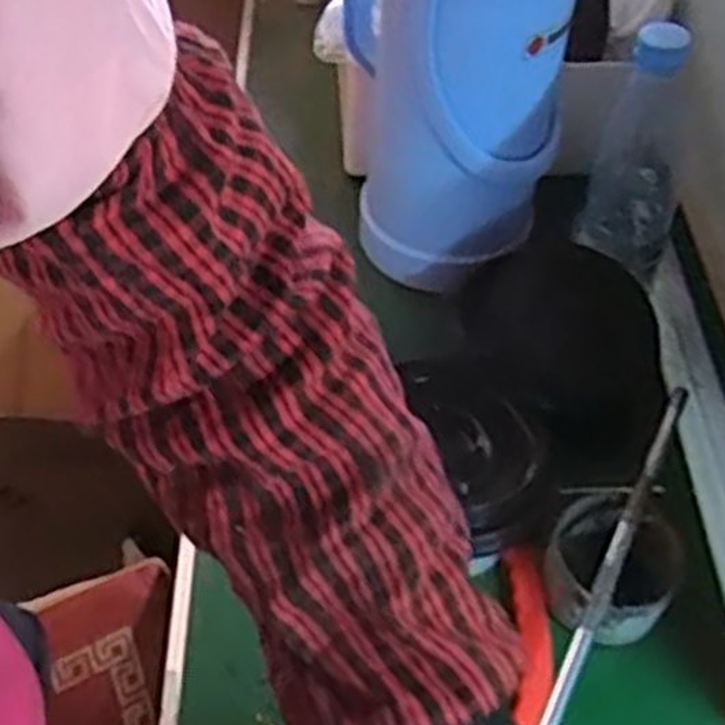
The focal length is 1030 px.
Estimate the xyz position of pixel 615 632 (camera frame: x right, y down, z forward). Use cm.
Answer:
(14.5, 15.4, 62.1)

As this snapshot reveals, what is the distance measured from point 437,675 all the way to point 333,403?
4.19 inches

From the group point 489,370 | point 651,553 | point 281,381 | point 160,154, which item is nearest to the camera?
point 160,154

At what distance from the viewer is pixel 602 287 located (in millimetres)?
737

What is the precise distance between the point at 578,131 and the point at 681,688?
0.415 meters

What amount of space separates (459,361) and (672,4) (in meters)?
0.339

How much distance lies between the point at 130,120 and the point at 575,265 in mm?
512

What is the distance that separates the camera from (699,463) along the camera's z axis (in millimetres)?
740

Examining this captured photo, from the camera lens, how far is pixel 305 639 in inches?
16.06

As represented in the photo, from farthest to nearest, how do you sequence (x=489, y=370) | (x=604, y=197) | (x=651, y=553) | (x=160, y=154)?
(x=604, y=197), (x=489, y=370), (x=651, y=553), (x=160, y=154)

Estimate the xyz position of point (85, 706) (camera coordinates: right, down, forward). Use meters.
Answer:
(-0.166, 0.204, 0.632)

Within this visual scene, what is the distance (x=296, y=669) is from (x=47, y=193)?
230 mm

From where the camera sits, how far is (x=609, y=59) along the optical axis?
82.5cm

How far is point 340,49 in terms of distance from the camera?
30.63 inches

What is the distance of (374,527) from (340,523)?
14mm

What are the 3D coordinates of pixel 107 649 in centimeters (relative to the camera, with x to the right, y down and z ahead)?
(-15.7, 17.5, 64.7)

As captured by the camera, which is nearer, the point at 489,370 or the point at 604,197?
the point at 489,370

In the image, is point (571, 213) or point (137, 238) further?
point (571, 213)

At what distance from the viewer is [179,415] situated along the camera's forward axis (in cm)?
39.9

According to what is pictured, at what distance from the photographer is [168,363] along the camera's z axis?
36.6 centimetres

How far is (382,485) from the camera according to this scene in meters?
0.403

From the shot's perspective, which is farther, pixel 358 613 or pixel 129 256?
pixel 358 613

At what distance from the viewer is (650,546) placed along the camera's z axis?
0.640m
